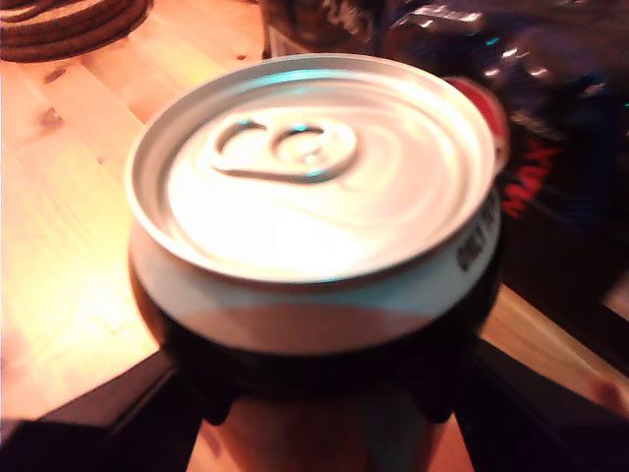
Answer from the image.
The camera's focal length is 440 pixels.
**From the camera, how far is pixel 536,32?**
About 0.191 metres

**From the camera, how far is pixel 569,212?**
About 0.196 metres

**From the camera, how far is pixel 572,127?**
About 0.178 metres

**From the camera, how far is pixel 613,369?**
About 0.221 metres

**From the camera, how far is pixel 574,253?**
About 0.203 metres

**From the camera, how far is pixel 163,29?**
About 0.465 metres

